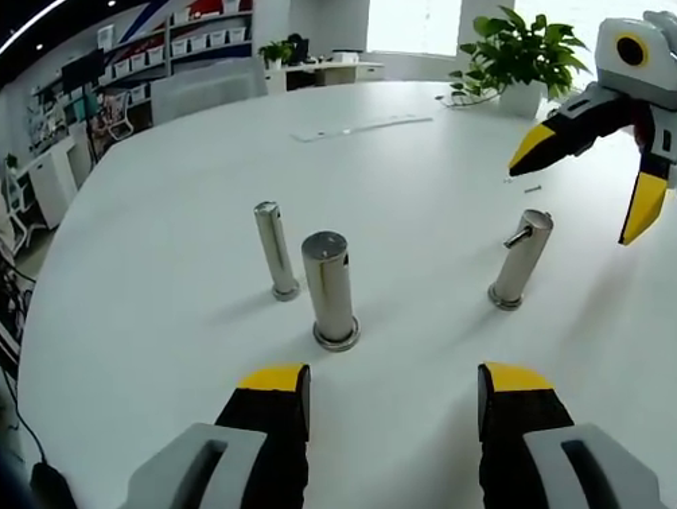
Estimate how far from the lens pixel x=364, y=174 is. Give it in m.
Roughly 0.312 m.
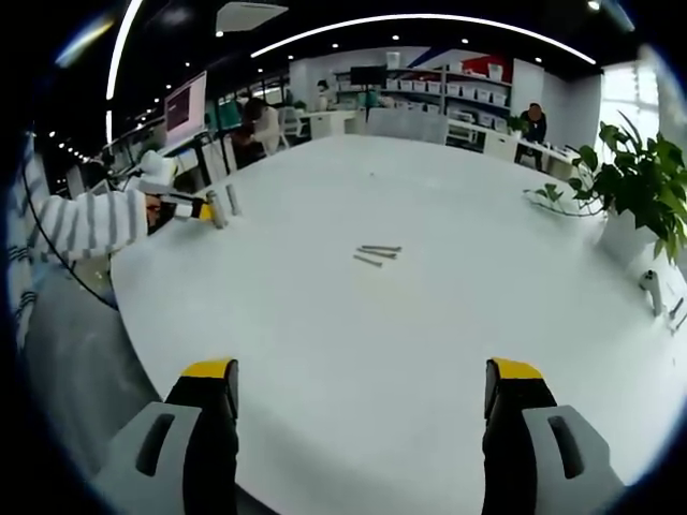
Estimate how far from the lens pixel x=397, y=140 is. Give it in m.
Roughly 0.926 m.
